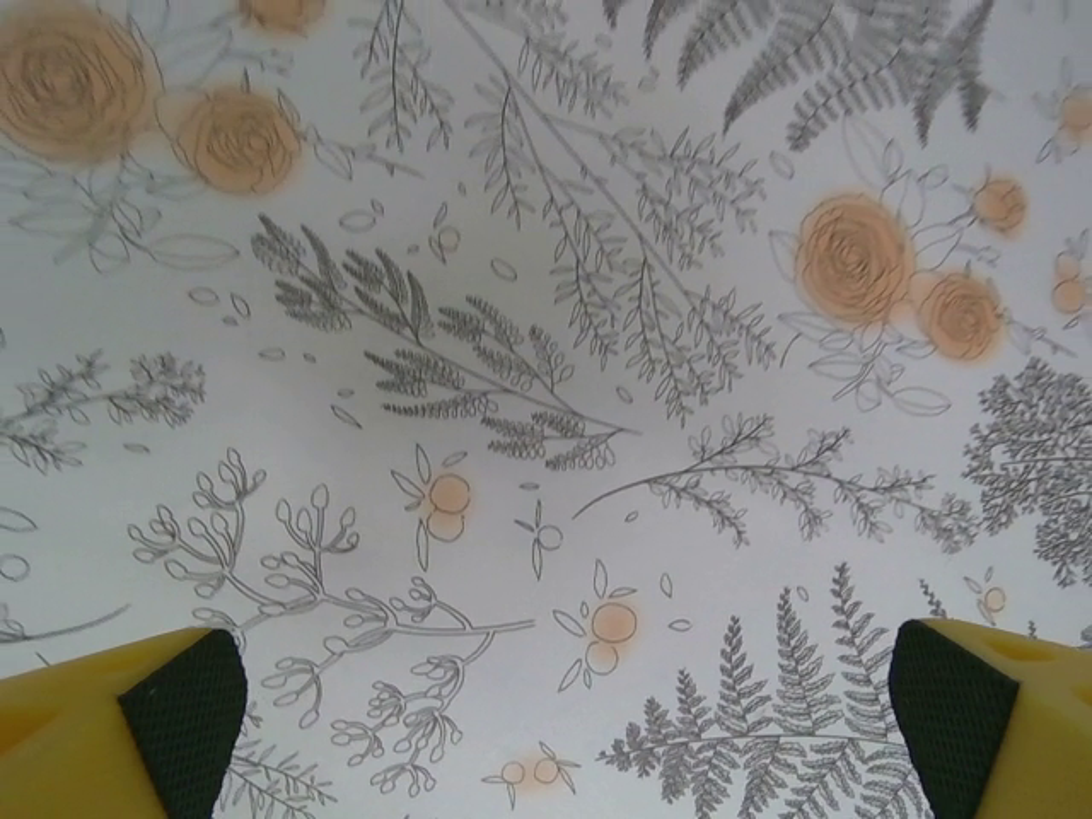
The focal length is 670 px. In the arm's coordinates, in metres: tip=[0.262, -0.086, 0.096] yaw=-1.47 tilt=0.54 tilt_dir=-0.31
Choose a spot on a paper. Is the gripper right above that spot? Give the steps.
Paper: pixel (555, 367)
Spot straight below the gripper: (487, 551)
Offset right in the picture ≈ 0.019 m
Offset up in the picture ≈ 0.048 m
Picture right, in the arm's axes = (cos(yaw), sin(yaw)) = (cos(-1.47), sin(-1.47)) = (0.101, -0.995)
Picture up, in the arm's axes = (-sin(yaw), cos(yaw)) = (0.995, 0.101)
Move = offset right × picture right + offset up × picture up = 0.019 × (0.101, -0.995) + 0.048 × (0.995, 0.101) = (0.050, -0.014) m
Goal = tip + move = (0.262, -0.086) + (0.050, -0.014) = (0.312, -0.100) m
Length of the move = √(0.050² + (-0.014)²) = 0.052 m
Lined up (within 0.02 m)? 0.052 ≥ 0.02, so no
